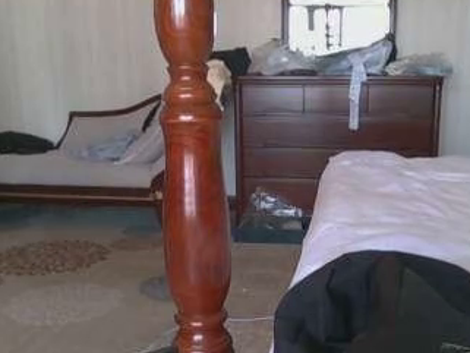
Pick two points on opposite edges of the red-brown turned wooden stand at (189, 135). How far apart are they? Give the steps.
Actual size ≈ 7.2 cm
Opposite edges: (165, 136), (218, 134)
Size in the image = √((218 − 165)² + (136 − 134)²) = 53 px
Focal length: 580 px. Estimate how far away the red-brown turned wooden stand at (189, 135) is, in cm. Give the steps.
Distance from the camera = focal length × actual size / size in the image = 580 × 7.2 / 53 = 78.8 cm
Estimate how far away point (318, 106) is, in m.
3.300
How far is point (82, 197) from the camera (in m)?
3.323
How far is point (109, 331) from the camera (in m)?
2.068
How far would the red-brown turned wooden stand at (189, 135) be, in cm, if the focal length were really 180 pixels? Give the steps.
Distance from the camera = focal length × actual size / size in the image = 180 × 7.2 / 53 = 24.5 cm
